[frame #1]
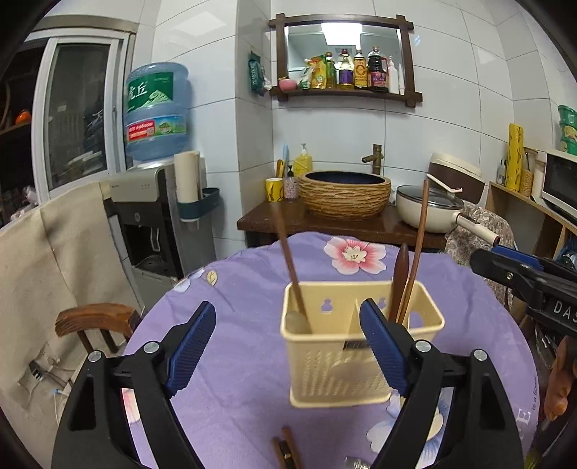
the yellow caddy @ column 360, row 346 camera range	15.7cm
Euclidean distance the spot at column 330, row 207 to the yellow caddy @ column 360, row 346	65.2cm
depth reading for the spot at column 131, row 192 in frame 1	63.5cm
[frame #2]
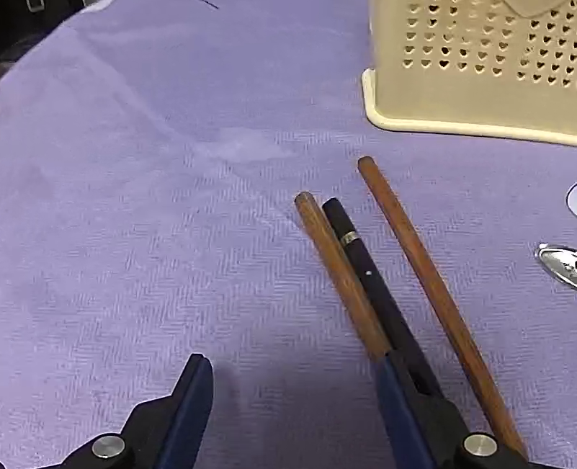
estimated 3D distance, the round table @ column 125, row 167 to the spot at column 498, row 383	18.9cm
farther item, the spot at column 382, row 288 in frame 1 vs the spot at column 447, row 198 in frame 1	the spot at column 447, row 198 in frame 1
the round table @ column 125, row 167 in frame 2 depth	20.8cm
